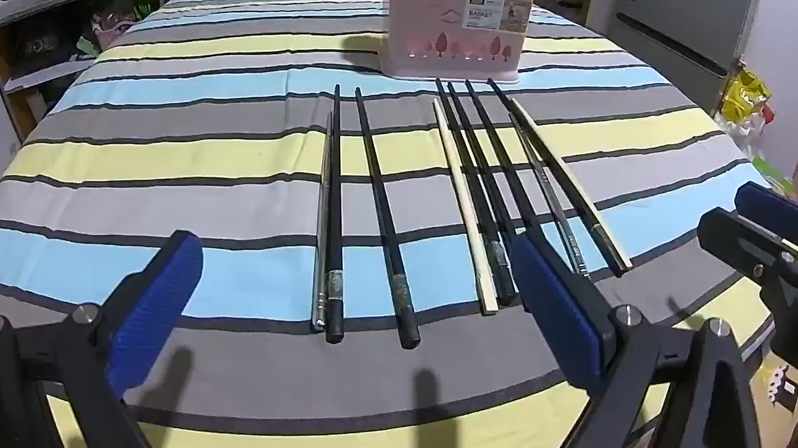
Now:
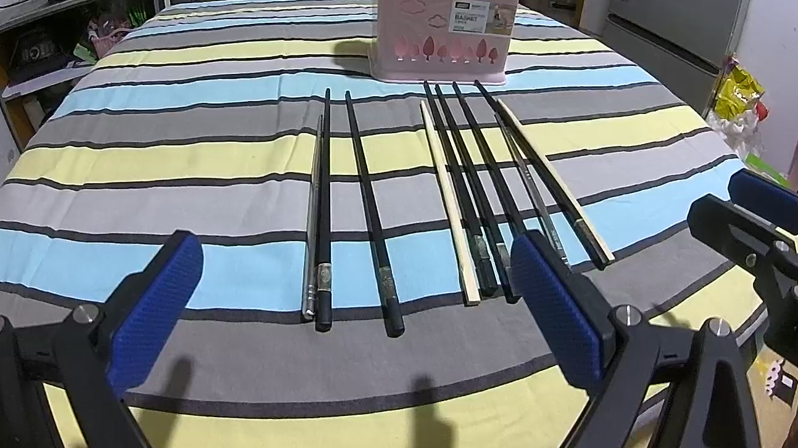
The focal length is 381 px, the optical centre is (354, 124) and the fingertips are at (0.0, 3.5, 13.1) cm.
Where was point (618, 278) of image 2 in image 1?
[635, 286]
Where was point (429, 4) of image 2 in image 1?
out of view
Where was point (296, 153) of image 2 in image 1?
[305, 152]
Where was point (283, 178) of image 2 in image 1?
[291, 178]
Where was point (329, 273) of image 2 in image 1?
[340, 281]
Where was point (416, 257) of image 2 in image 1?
[431, 264]
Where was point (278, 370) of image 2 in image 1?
[287, 383]
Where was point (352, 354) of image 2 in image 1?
[365, 366]
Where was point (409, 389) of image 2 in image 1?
[425, 404]
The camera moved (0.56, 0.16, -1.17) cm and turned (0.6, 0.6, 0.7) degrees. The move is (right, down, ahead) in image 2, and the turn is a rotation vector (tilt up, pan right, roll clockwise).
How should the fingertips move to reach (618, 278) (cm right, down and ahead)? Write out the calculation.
In image 1: (635, 286)
Lens distortion: too large to triangulate
Depth ≈ 17.6 cm
Right of the camera ≈ 16.0 cm
Down from the camera ≈ 9.4 cm
From the fingertips = (right, down, depth) − fingertips = (16.0, 9.4, 17.6) − (0.0, 3.5, 13.1) = (16.0, 5.9, 4.5) cm
Would closing now pinch that exact spot? no
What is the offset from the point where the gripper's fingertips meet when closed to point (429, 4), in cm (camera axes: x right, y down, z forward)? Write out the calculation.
In image 1: out of view, so can't triangulate
Depth ≈ 33.9 cm
Right of the camera ≈ 7.0 cm
Down from the camera ≈ -11.2 cm
From the fingertips = (right, down, depth) − fingertips = (7.0, -11.2, 33.9) − (0.0, 3.5, 13.1) = (7.0, -14.7, 20.8) cm
Would closing now pinch that exact spot? no
